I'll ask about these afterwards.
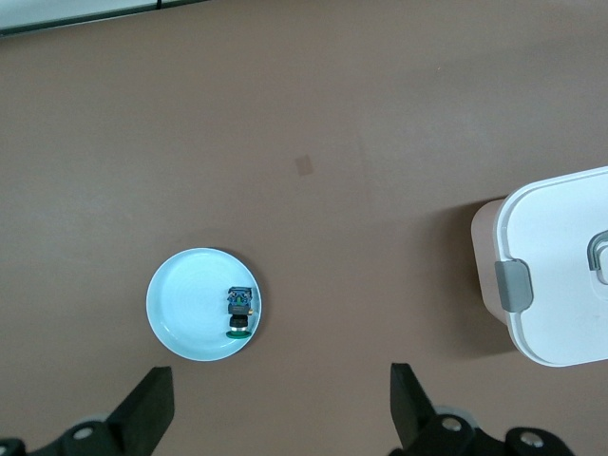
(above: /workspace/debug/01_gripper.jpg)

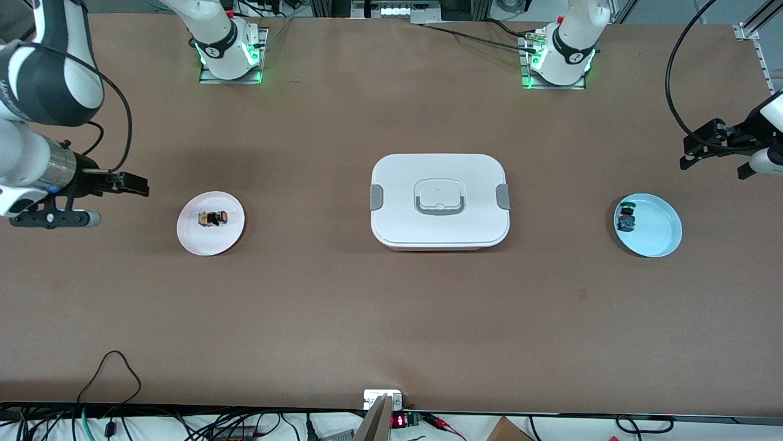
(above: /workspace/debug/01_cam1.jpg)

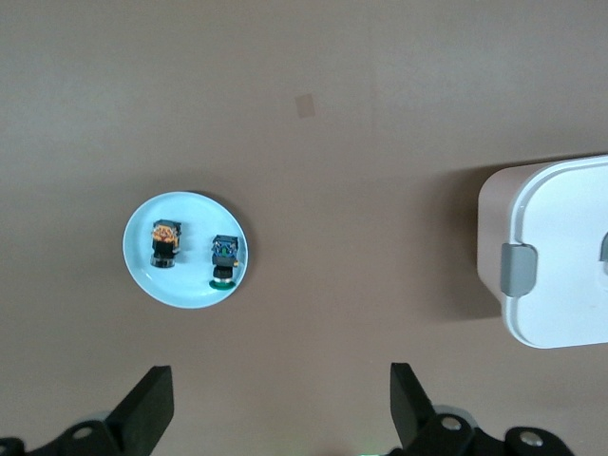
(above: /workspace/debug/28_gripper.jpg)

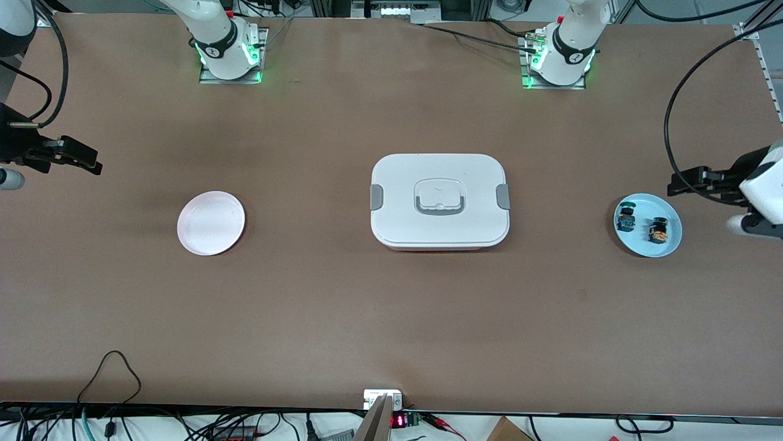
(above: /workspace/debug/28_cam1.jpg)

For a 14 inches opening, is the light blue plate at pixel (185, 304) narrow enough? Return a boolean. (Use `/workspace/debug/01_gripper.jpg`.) True
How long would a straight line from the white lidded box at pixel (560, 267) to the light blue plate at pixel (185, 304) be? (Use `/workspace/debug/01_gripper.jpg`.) Roughly 21.1 inches.
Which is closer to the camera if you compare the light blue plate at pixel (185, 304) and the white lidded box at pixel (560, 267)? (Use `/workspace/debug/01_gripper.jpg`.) The white lidded box is closer.
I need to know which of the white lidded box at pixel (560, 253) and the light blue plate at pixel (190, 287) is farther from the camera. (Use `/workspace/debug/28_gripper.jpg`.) The light blue plate is the more distant one.
